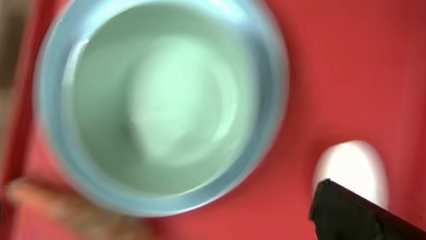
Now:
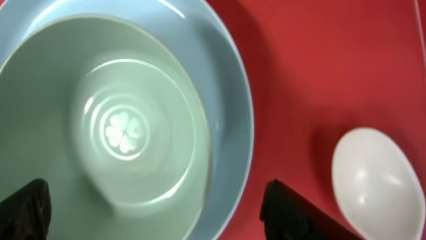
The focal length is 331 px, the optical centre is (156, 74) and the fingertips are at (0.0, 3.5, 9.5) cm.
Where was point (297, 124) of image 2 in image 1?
[304, 130]
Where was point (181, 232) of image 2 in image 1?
[193, 184]
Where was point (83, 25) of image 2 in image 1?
[175, 11]
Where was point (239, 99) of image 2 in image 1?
[268, 97]
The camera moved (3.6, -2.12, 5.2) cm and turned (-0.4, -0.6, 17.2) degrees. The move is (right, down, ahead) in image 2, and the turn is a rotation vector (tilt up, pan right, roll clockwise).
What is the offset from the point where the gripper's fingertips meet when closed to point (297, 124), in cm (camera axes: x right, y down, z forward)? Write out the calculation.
In image 1: (304, 130)
Lens distortion: small
With the camera's turn undone = (304, 130) rotated by (0.4, 0.6, -17.2) degrees = (318, 81)
Parallax in y = 81 - 124 = -43 px
Pixels from centre = 81 - 74 = 7 px
Depth = (focal length * move down - pixels from centre * move ahead) / parallax = (331 * (-2.12) - 7 * 5.2) / (-43) = (-701.72 - 36.4) / (-43) = -738.12 / (-43) = 17.2 cm
Right of the camera = (x - centre x) * depth / focal length = (297 - 156) * 17.2 / 331 = 7.3 cm
Down from the camera = (y - centre y) * depth / focal length = (124 - 74) * 17.2 / 331 = 2.6 cm
Offset = (right, down, depth) - fingertips = (7.3, 2.6, 17.2) - (0.0, 3.5, 9.5) = (7.3, -0.9, 7.7) cm
Between the fingers? no
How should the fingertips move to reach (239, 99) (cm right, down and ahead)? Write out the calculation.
In image 1: (268, 97)
Lens distortion: small
With the camera's turn undone = (268, 97) rotated by (0.4, 0.6, -17.2) degrees = (273, 60)
Parallax in y = 60 - 99 = -39 px
Pixels from centre = 60 - 74 = -14 px
Depth = (focal length * move down - pixels from centre * move ahead) / parallax = (331 * (-2.12) - (-14) * 5.2) / (-39) = (-701.72 - (-72.8)) / (-39) = -628.92 / (-39) = 16.1 cm
Right of the camera = (x - centre x) * depth / focal length = (239 - 156) * 16.1 / 331 = 4.0 cm
Down from the camera = (y - centre y) * depth / focal length = (99 - 74) * 16.1 / 331 = 1.2 cm
Offset = (right, down, depth) - fingertips = (4.0, 1.2, 16.1) - (0.0, 3.5, 9.5) = (4.0, -2.3, 6.6) cm
Between the fingers? no
